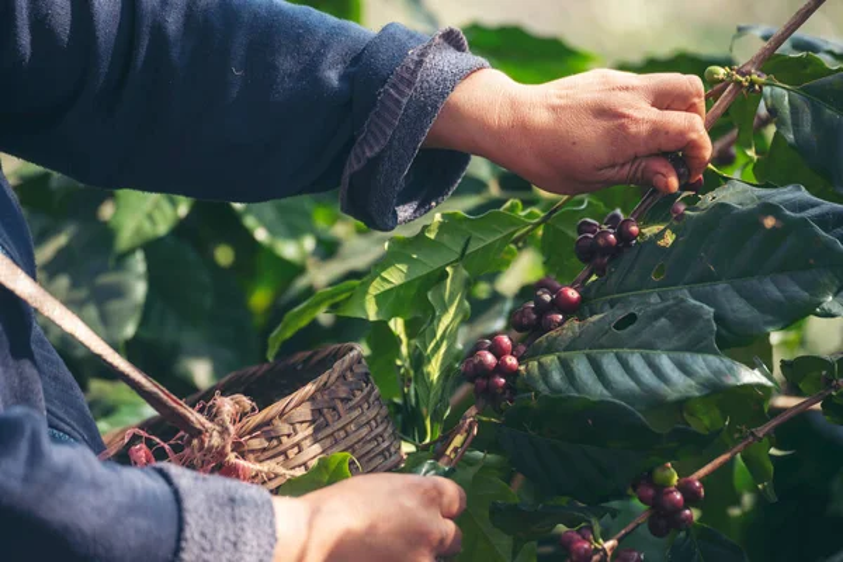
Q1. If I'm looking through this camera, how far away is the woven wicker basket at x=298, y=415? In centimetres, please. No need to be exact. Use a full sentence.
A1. Relative to the camera, the woven wicker basket at x=298, y=415 sits at a depth of 93 cm.

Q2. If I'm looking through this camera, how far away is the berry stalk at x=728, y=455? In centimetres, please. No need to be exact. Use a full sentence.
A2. Relative to the camera, the berry stalk at x=728, y=455 sits at a depth of 94 cm.

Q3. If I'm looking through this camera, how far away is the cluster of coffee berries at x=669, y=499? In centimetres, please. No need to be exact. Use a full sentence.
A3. Relative to the camera, the cluster of coffee berries at x=669, y=499 sits at a depth of 91 cm.

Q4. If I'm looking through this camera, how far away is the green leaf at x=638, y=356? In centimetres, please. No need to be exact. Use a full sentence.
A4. Relative to the camera, the green leaf at x=638, y=356 sits at a depth of 91 cm.

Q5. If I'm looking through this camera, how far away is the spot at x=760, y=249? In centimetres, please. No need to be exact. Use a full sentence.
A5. Relative to the camera, the spot at x=760, y=249 sits at a depth of 92 cm.

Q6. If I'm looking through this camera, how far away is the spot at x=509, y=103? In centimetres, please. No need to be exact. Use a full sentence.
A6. Relative to the camera, the spot at x=509, y=103 sits at a depth of 101 cm.

